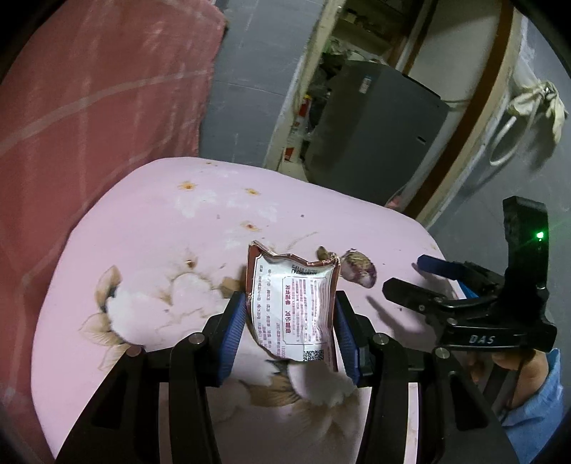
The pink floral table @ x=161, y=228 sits 15.3 centimeters from the camera.
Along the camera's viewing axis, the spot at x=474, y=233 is 66.5 centimeters out.
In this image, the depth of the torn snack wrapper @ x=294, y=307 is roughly 11.2 centimeters.
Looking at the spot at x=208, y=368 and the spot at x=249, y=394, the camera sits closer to the spot at x=208, y=368.
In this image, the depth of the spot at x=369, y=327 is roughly 8.4 centimeters.
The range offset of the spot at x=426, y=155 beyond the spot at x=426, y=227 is 15.4 centimeters.
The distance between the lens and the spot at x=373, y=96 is 76.7 centimeters.
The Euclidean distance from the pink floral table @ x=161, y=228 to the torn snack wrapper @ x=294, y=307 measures 12.0 centimeters.
